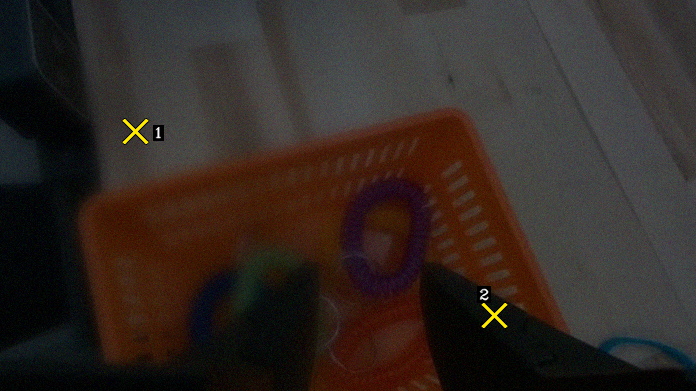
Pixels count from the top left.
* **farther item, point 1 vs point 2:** point 1
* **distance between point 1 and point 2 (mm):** 199
